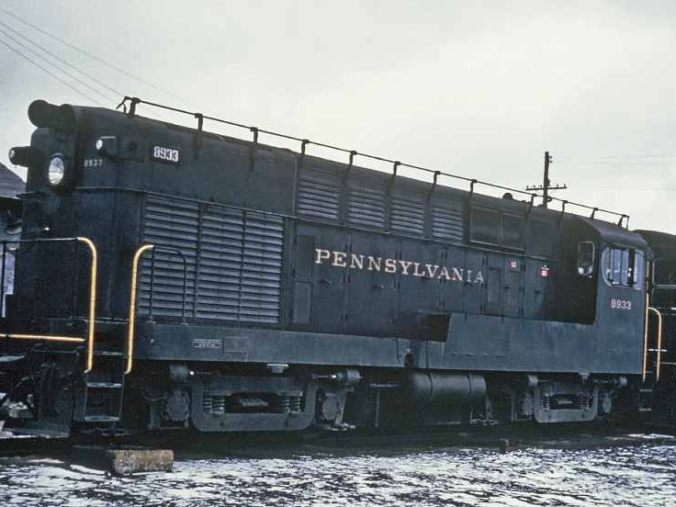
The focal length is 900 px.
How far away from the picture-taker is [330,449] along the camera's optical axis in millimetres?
10110

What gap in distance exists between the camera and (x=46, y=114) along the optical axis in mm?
9268

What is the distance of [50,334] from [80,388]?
0.67 m

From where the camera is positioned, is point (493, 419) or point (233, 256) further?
point (493, 419)

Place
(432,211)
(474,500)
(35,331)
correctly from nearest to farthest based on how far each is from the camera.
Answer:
(474,500), (35,331), (432,211)

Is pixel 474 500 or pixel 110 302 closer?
pixel 474 500

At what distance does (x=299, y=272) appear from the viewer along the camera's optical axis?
414 inches

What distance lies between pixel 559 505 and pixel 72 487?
12.4 ft

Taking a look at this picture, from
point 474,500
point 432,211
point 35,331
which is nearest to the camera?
point 474,500

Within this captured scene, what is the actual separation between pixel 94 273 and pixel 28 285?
201cm

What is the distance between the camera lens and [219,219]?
9.76 metres

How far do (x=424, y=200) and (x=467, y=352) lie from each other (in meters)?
2.08

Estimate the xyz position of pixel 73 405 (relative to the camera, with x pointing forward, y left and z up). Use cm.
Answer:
(813, 235, -136)

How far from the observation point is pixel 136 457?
775 centimetres

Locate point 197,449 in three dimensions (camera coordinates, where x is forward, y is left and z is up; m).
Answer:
(9.56, 1.48, -2.07)

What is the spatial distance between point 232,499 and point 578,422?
32.9 feet

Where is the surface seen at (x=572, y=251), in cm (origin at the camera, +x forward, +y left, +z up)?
(1392, -365, 4)

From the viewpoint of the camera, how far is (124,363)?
27.6ft

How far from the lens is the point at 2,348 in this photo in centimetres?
890

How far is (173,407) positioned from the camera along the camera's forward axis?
896 centimetres

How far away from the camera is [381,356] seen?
1070 cm

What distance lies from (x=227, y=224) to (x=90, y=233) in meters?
1.43
